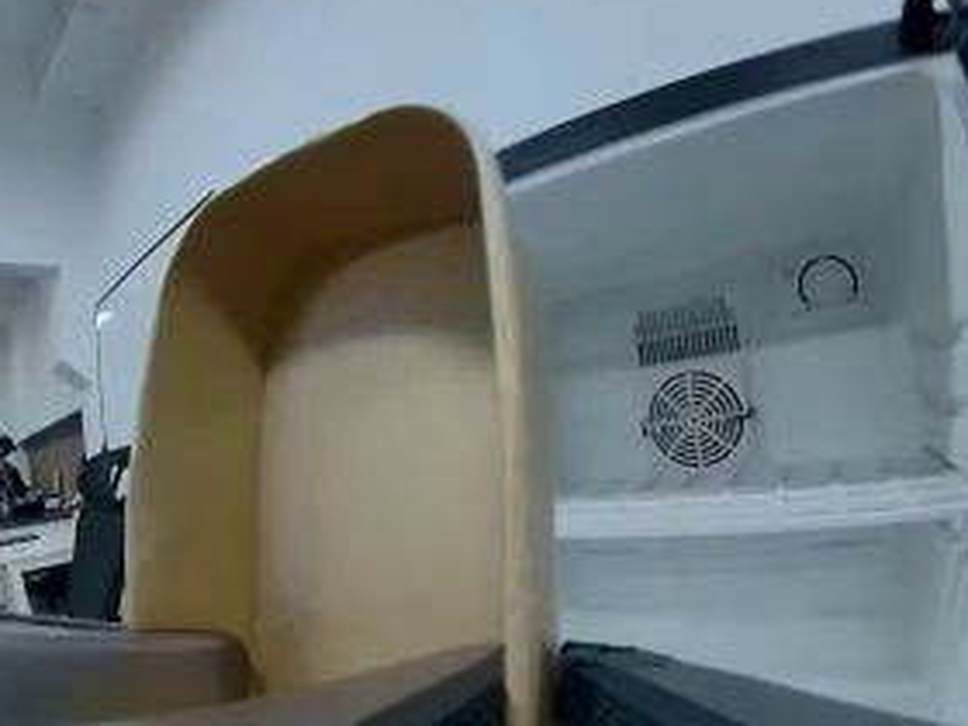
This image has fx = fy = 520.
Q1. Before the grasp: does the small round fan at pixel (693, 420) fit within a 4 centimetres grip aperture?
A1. No.

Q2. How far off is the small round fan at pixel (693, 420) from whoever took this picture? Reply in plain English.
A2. The camera is 42.7 centimetres from the small round fan at pixel (693, 420).

